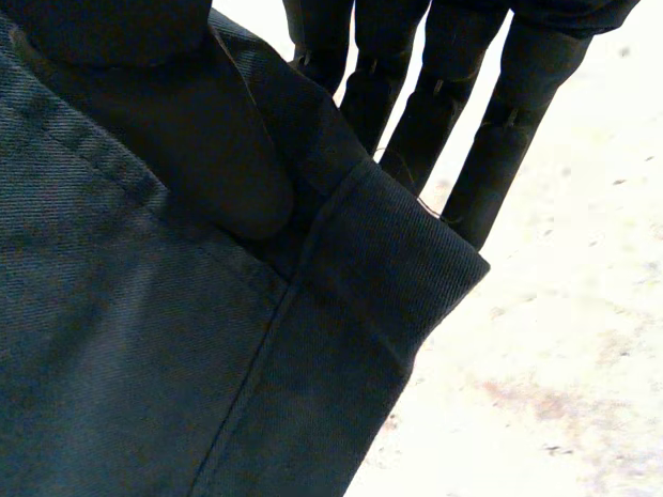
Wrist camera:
[request] Work out how far the surface at (556, 272) is from the camera's viewpoint.
[reply] 51.5 centimetres
[request] How far away does the surface at (421, 413) sit from the point where this was shot?
[reply] 56.9 centimetres
[request] Estimate the camera's range to the surface at (652, 189).
[reply] 48.4 centimetres
